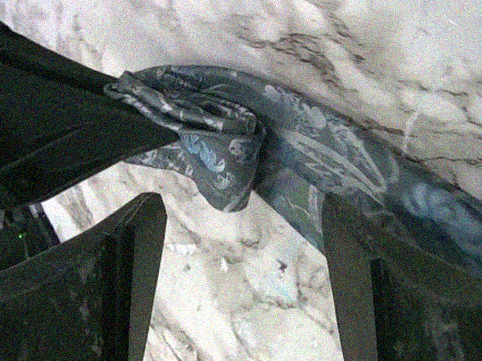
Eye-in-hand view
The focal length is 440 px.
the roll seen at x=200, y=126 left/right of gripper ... left
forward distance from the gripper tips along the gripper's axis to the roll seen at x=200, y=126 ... 5.0 cm
